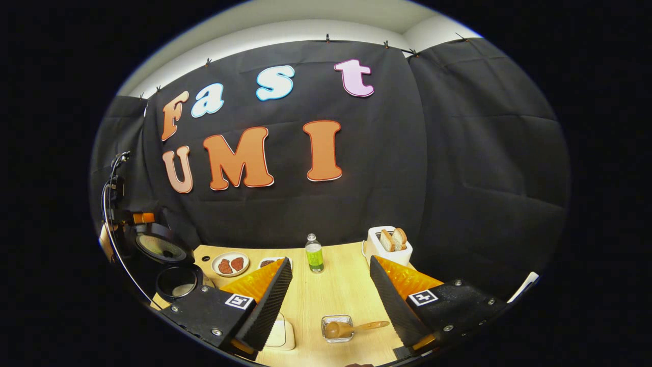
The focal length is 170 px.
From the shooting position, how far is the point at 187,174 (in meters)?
0.68

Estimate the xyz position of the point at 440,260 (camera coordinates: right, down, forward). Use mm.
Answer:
(659, 481, 685)

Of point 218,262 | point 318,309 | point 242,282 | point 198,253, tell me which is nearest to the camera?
point 242,282

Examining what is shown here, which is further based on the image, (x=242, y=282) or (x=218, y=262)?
(x=218, y=262)

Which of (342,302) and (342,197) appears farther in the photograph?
(342,197)

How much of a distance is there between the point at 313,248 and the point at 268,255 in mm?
334

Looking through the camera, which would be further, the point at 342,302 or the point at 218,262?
the point at 218,262

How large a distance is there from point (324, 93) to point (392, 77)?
429mm

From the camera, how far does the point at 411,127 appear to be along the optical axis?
2.452 feet

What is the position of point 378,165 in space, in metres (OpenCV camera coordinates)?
(0.258, -0.129, 0.787)

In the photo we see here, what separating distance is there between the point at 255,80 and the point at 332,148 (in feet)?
1.95

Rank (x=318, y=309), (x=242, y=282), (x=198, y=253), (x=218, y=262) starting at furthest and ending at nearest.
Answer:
(x=198, y=253), (x=218, y=262), (x=318, y=309), (x=242, y=282)

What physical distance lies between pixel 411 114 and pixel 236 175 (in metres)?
1.00

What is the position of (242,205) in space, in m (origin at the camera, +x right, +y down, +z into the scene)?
(-0.450, 0.104, 0.772)

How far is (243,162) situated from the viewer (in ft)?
2.34

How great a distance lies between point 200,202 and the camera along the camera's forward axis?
738 millimetres

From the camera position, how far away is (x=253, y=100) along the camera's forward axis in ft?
2.09

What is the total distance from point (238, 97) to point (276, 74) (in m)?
0.23

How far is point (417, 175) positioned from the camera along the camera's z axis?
0.82 metres

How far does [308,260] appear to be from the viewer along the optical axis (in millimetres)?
576

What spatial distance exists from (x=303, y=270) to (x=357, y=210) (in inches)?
17.39

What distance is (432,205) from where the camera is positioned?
2.579 ft

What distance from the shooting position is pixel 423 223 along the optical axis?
85.4 cm
